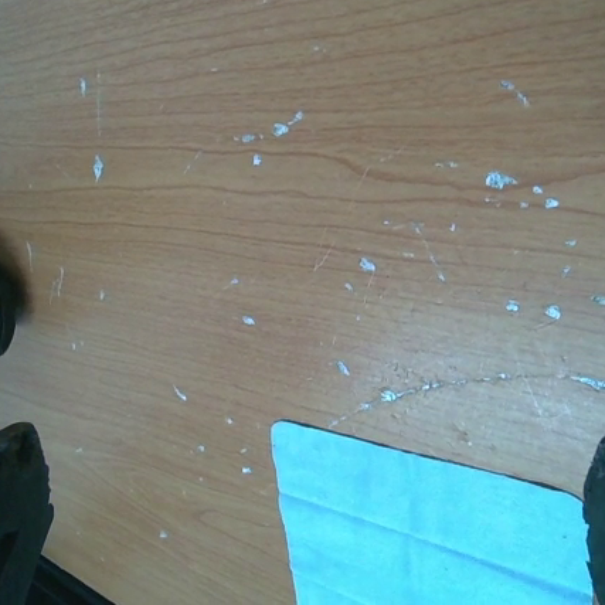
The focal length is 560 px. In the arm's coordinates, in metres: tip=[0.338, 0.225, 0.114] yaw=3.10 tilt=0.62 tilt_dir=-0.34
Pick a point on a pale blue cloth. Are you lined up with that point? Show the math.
Pale blue cloth: pixel (387, 526)
Spot straight below the gripper: (501, 281)
Offset right in the image ≈ -0.037 m
Offset up in the image ≈ -0.118 m
Image right, in the arm's axes = (cos(yaw), sin(yaw)) = (cos(3.10), sin(3.10)) = (-0.999, 0.042)
Image up, in the arm's axes = (-sin(yaw), cos(yaw)) = (-0.042, -0.999)
Move = offset right × image right + offset up × image up = -0.037 × (-0.999, 0.042) + (-0.118) × (-0.042, -0.999) = (0.042, 0.116) m
Target = tip + move = (0.338, 0.225) + (0.042, 0.116) = (0.380, 0.341) m
Length of the move = √(0.042² + 0.116²) = 0.123 m
Lined up (within 0.02 m)? 0.123 ≥ 0.02, so no
